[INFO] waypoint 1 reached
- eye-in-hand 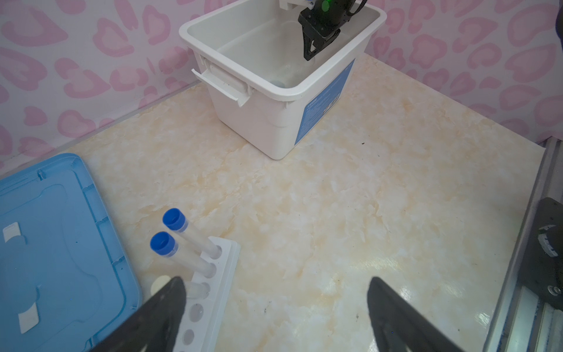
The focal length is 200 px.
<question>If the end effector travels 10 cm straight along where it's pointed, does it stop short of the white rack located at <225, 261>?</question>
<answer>Yep</answer>
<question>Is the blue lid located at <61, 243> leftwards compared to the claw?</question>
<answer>Yep</answer>
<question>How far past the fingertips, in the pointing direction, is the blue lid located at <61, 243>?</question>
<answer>16.9 cm</answer>
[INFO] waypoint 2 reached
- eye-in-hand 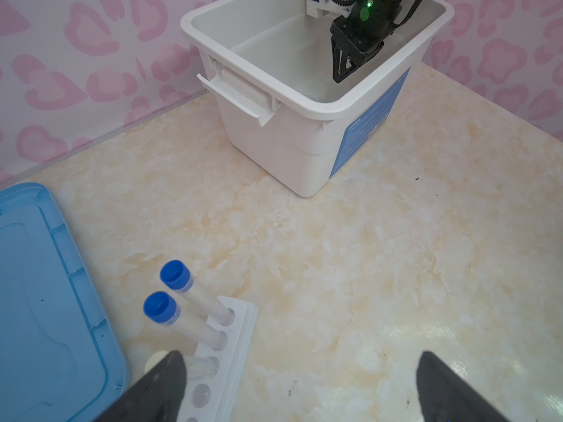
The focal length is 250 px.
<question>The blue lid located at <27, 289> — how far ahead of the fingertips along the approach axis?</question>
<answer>17.5 cm</answer>
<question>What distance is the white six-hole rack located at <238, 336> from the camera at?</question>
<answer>25.0 cm</answer>
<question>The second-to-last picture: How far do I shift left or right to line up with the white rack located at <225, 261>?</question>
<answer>6.2 cm left</answer>
